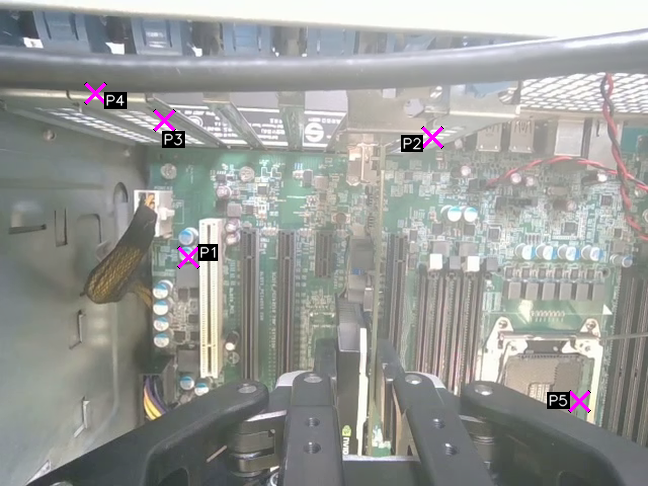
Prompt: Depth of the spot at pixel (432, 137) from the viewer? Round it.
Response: 15 cm

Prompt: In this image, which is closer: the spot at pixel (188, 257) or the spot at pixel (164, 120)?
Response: the spot at pixel (164, 120)

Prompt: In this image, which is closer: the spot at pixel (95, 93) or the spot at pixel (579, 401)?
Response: the spot at pixel (95, 93)

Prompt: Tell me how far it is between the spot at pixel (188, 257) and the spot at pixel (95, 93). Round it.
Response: 12 cm

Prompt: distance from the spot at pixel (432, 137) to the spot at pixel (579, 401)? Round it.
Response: 21 cm

